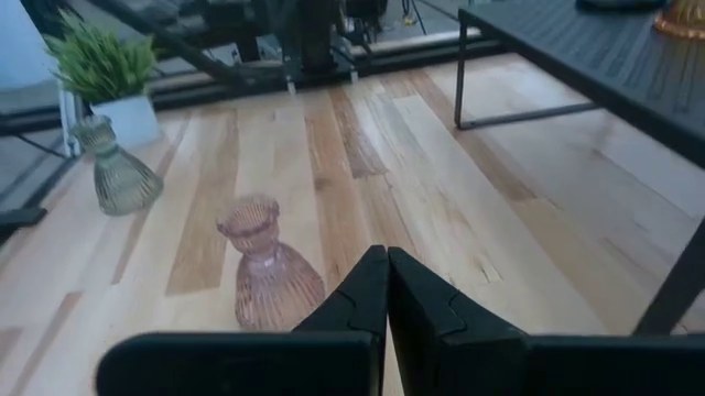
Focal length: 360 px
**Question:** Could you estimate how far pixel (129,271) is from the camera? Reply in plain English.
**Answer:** The camera is separated from pixel (129,271) by 31.1 cm.

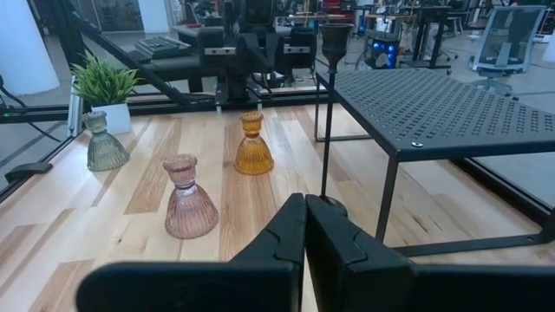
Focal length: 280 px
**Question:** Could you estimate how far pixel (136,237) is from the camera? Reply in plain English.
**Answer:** The camera is separated from pixel (136,237) by 34.2 cm.

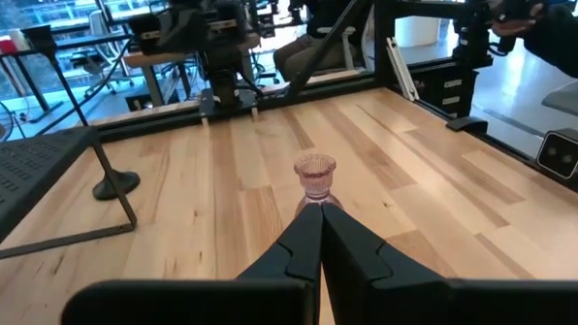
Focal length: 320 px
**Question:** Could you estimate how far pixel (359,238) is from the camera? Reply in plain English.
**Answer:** The camera is separated from pixel (359,238) by 7.7 cm.

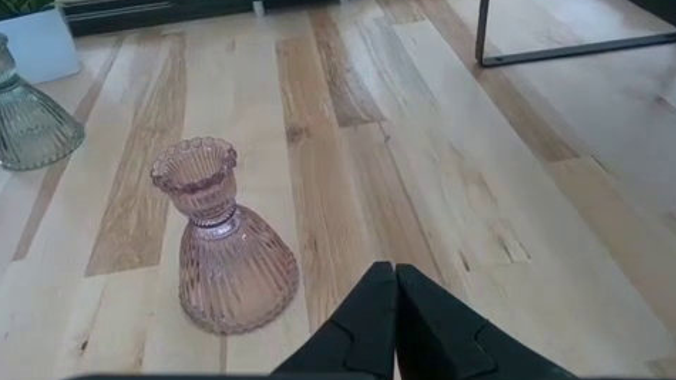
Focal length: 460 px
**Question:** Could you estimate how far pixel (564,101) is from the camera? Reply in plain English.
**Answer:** The camera is separated from pixel (564,101) by 37.2 cm.

